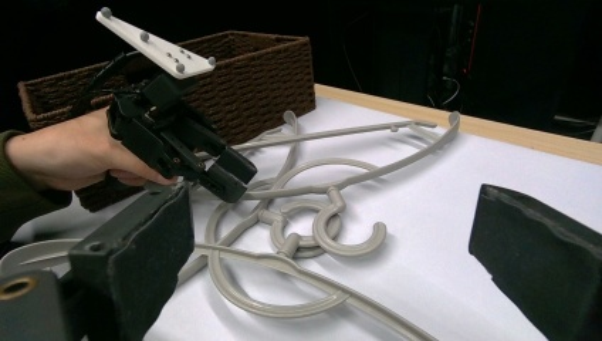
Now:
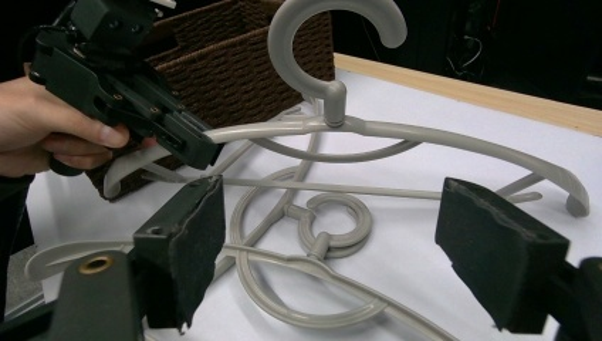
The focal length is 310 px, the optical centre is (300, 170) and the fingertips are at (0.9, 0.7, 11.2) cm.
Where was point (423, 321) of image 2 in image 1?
[386, 311]
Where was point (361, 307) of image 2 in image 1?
[324, 298]
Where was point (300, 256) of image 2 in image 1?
[269, 253]
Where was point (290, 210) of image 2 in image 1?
[264, 216]
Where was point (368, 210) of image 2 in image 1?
[338, 216]
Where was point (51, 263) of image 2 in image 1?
[26, 262]
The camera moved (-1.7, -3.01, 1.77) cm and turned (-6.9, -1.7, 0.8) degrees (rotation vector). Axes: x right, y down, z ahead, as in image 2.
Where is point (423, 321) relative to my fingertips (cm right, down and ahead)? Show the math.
Match in image 1: (386, 311)
Lens distortion: small
Without the rotation = (386, 311) rotated by (6.9, 1.7, -0.8) degrees = (393, 268)
Parallax in y = 268 - 321 = -53 px
Pixels from centre = 268 - 170 = 98 px
Depth = (focal length * move down - pixels from centre * move ahead) / parallax = (310 * (-3.01) - 98 * 1.77) / (-53) = (-933.1 - 173.46) / (-53) = -1106.56 / (-53) = 20.9 cm
Right of the camera: about 8.4 cm
Down from the camera: about 10.3 cm
From the fingertips = (right, down, depth) - fingertips = (8.4, 10.3, 20.9) - (0.9, 0.7, 11.2) = (7.5, 9.6, 9.7) cm
Would closing now pinch that exact spot? no
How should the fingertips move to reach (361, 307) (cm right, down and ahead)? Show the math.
Match in image 1: (324, 298)
Lens distortion: small
Without the rotation = (324, 298) rotated by (6.9, 1.7, -0.8) degrees = (334, 256)
Parallax in y = 256 - 307 = -51 px
Pixels from centre = 256 - 170 = 86 px
Depth = (focal length * move down - pixels from centre * move ahead) / parallax = (310 * (-3.01) - 86 * 1.77) / (-51) = (-933.1 - 152.22) / (-51) = -1085.32 / (-51) = 21.3 cm
Right of the camera = (x - centre x) * depth / focal length = (361 - 300) * 21.3 / 310 = 4.2 cm
Down from the camera = (y - centre y) * depth / focal length = (307 - 170) * 21.3 / 310 = 9.4 cm
From the fingertips = (right, down, depth) - fingertips = (4.2, 9.4, 21.3) - (0.9, 0.7, 11.2) = (3.3, 8.7, 10.1) cm
Would closing now pinch that exact spot? no
